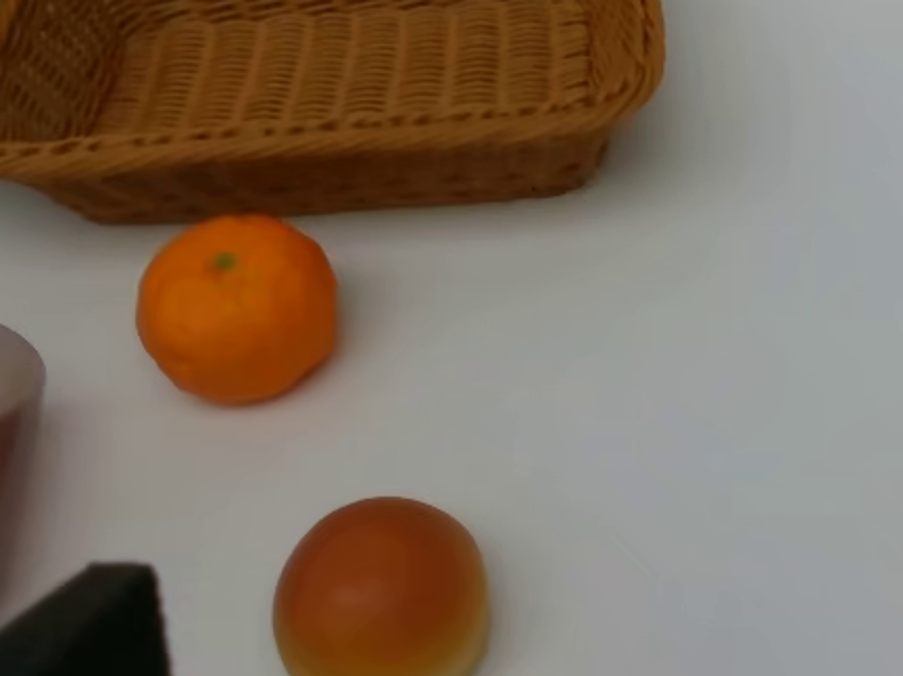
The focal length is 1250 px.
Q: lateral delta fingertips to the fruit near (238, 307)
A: 12.7 centimeters left
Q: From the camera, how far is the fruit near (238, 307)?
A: about 43.7 centimeters
